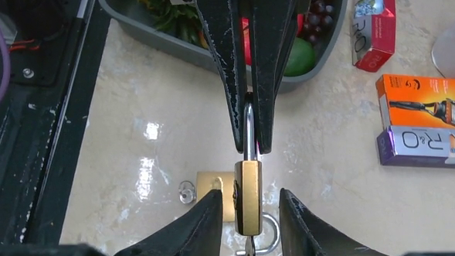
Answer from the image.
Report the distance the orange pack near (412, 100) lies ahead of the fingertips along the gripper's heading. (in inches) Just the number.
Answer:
11.5
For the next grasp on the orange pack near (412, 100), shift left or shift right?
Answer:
right
